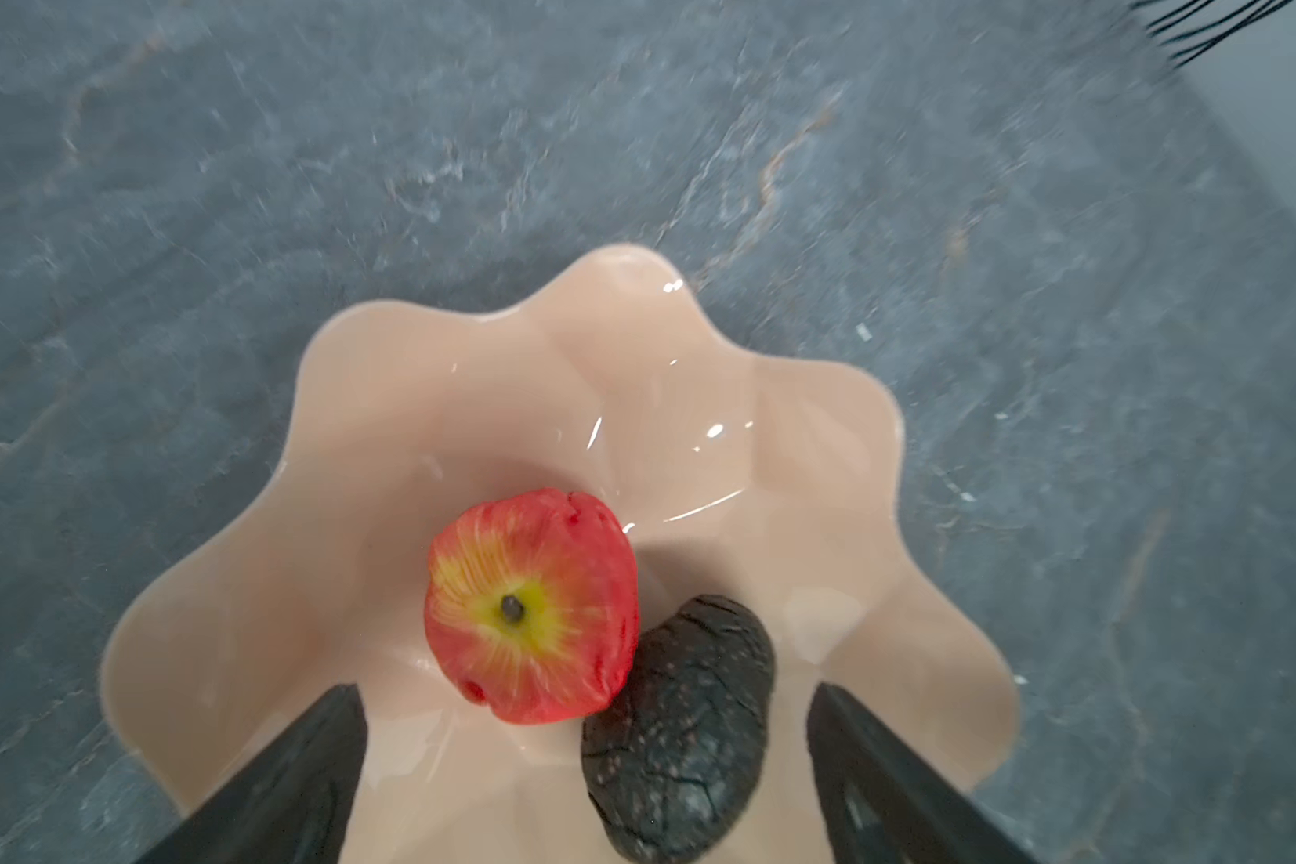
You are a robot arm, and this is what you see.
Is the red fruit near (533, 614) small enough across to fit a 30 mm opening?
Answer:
no
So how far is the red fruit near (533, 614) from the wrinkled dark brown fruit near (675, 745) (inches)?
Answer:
2.2
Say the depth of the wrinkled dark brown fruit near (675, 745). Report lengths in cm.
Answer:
15.1
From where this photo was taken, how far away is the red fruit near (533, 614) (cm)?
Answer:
14.4
